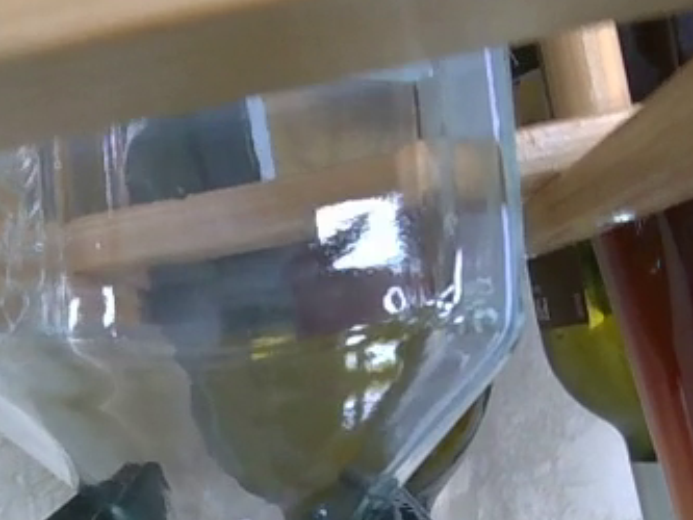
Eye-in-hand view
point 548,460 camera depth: 40.0 cm
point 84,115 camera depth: 6.2 cm
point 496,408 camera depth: 38.2 cm
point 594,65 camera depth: 15.2 cm
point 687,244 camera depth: 20.9 cm
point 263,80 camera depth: 6.3 cm
